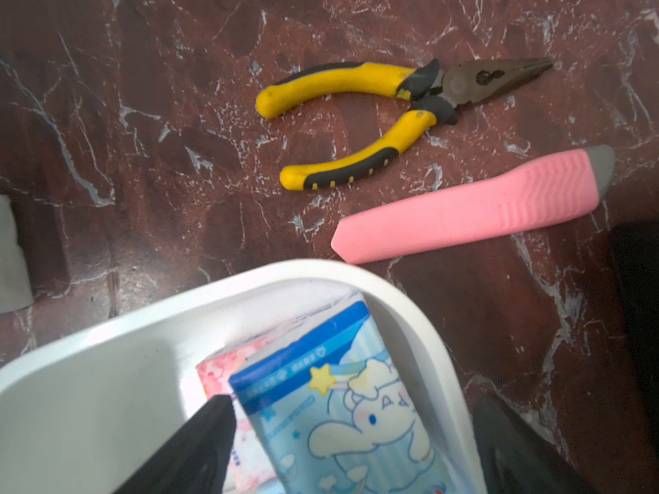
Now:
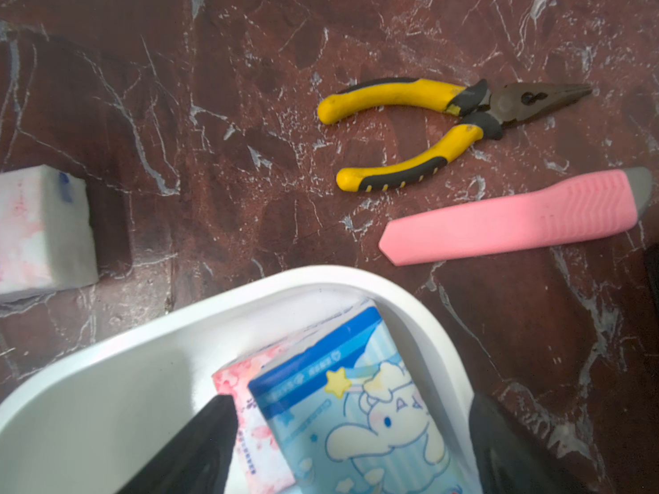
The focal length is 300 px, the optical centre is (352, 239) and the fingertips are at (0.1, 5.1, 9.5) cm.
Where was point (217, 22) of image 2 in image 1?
[142, 10]
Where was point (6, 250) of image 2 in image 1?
out of view
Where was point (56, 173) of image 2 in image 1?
out of view
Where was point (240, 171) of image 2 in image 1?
[179, 175]
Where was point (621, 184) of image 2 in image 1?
[582, 164]
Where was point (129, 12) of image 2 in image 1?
[42, 3]
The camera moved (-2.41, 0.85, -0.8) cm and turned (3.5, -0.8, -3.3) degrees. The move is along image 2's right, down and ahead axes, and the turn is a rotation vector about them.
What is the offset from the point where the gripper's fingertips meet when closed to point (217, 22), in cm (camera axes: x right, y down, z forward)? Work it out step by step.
In image 1: (142, 10)
Lens distortion: small
Corrected for the turn = (142, 10) rotated by (-3.5, 0.8, 3.3) degrees = (169, 29)
Disparity in x = 169 - 217 = -48 px
Pixels from centre = 169 - 352 = -183 px
Depth = (focal length * move right - pixels from centre * move ahead) / disparity = (300 * (-2.41) - (-183) * (-0.8)) / (-48) = (-723 - 146.4) / (-48) = -869.4 / (-48) = 18.1 cm
Right of the camera ~ -8.1 cm
Down from the camera ~ -12.2 cm
From the fingertips = (right, down, depth) - fingertips = (-8.1, -12.2, 18.1) - (0.1, 5.1, 9.5) = (-8.2, -17.3, 8.6) cm
Is that point where the fingertips would close? no
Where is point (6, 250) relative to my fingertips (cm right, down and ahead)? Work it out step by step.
In image 1: out of view, so can't triangulate
Estimated depth ~ 12.8 cm
Right of the camera = (x - centre x) * depth / focal length = (6 - 352) * 12.8 / 300 = -14.8 cm
Down from the camera = (y - centre y) * depth / focal length = (250 - 239) * 12.8 / 300 = 0.5 cm
From the fingertips = (right, down, depth) - fingertips = (-14.8, 0.5, 12.8) - (0.1, 5.1, 9.5) = (-14.9, -4.6, 3.3) cm
Is that point where the fingertips would close? no
